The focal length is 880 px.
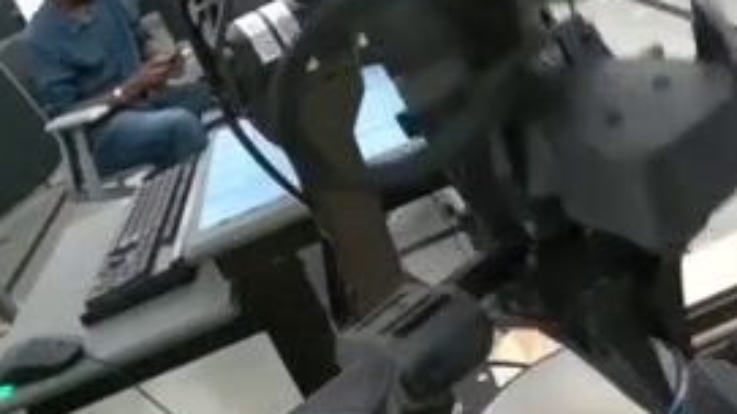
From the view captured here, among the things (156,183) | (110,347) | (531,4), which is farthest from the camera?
(156,183)

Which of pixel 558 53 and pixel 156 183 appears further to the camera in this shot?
pixel 156 183

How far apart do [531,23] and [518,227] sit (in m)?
0.065

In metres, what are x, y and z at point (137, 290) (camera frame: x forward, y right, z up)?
(1.192, -0.302, -0.111)

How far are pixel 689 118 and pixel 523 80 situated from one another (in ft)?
0.178

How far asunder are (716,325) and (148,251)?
813 millimetres

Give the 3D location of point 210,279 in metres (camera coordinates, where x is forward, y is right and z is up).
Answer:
(1.166, -0.201, -0.095)

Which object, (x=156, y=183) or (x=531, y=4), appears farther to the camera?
(x=156, y=183)

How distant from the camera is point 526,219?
27.5 centimetres

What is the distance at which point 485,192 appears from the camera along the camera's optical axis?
285 mm

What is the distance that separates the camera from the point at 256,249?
1052 millimetres

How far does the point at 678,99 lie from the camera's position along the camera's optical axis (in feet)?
0.765

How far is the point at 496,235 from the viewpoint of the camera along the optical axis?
292 millimetres

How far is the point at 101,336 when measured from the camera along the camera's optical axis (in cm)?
114.8

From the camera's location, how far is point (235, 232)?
104.6 cm

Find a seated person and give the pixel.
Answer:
[112,9]

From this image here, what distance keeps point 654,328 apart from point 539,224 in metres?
0.054

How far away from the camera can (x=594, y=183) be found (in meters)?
0.246
